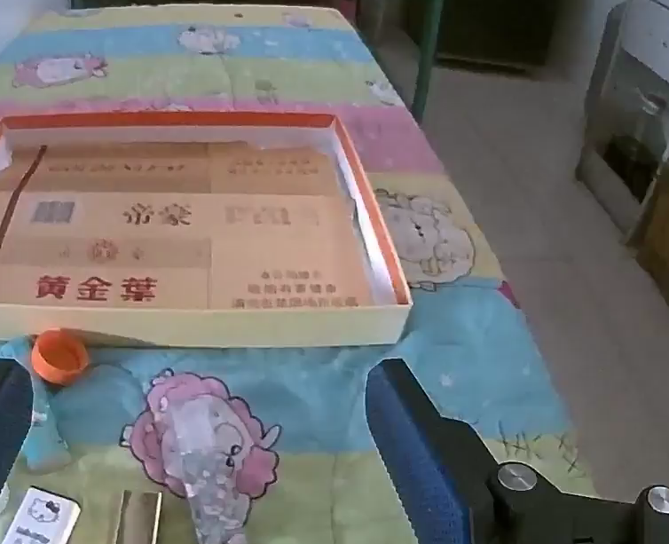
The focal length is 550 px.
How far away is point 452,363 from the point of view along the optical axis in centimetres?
32.6

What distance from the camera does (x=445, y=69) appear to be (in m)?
2.13

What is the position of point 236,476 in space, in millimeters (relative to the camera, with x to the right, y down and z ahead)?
(-43, 100, 250)

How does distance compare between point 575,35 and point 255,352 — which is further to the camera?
point 575,35

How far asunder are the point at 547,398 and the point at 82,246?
0.32 meters

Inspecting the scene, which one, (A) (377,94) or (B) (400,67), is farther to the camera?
(B) (400,67)

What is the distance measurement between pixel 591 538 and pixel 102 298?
30.4 centimetres

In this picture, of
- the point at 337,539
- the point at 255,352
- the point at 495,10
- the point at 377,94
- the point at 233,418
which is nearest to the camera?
the point at 337,539

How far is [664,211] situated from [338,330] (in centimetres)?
125.0

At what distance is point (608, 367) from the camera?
42.06 inches

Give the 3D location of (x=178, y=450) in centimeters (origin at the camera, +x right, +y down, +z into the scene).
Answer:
(-7.4, 9.0, 25.5)

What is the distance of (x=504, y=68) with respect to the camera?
2253mm

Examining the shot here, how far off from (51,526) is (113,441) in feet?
0.19

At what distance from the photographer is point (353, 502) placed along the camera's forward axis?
251 millimetres

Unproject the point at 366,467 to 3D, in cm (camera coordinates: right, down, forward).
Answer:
(2.0, 9.8, 26.7)

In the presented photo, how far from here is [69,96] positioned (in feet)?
1.66

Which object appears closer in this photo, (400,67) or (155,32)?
(155,32)

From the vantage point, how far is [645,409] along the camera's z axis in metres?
1.00

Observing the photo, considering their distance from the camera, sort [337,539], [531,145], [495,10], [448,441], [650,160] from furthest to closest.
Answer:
1. [495,10]
2. [531,145]
3. [650,160]
4. [337,539]
5. [448,441]

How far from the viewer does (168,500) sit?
0.768 feet

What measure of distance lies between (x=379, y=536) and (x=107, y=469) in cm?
13.4

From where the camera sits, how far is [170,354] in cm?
29.4

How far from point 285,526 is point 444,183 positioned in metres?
0.33
